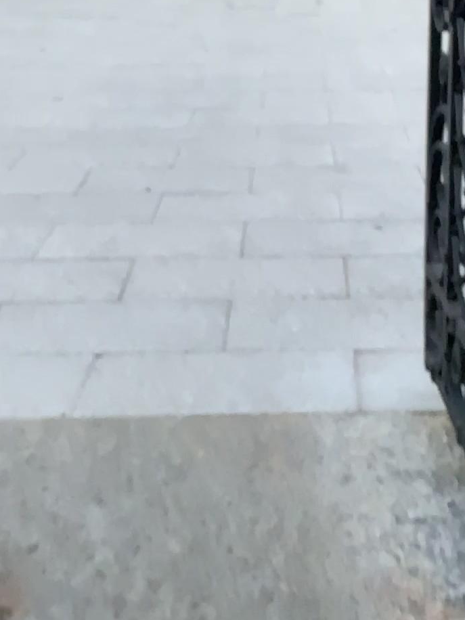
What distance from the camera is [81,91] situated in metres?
4.88

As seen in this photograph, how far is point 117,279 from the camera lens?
2933mm

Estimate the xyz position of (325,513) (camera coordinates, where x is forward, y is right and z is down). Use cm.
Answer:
(190, 16, 34)

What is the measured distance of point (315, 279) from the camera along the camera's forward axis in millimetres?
2893

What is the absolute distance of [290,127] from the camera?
14.0 feet

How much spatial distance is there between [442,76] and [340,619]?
95 cm

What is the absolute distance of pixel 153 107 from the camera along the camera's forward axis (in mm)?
4608

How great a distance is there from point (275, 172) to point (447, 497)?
2.00m

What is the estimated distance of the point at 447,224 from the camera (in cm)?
202

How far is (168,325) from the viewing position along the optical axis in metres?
2.66

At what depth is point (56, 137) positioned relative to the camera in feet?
13.9

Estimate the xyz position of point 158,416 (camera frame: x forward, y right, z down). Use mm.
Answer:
(2246, -150, 213)

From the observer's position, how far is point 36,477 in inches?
80.4

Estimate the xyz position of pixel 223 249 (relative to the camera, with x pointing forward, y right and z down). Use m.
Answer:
(3.12, -0.02, -0.17)
